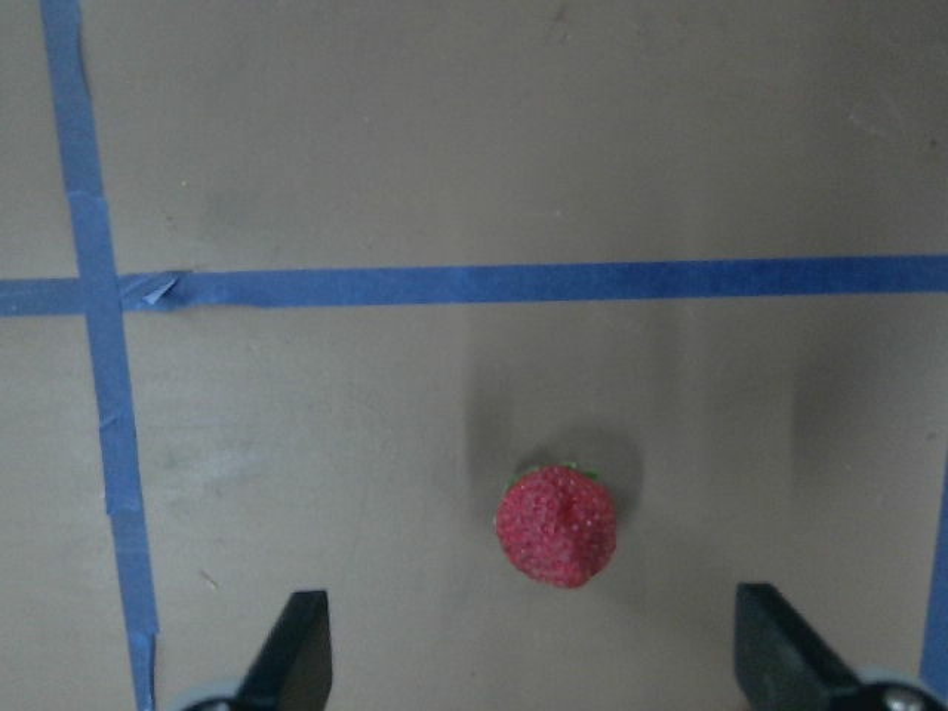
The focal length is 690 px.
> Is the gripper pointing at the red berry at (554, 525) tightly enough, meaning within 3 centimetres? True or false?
True
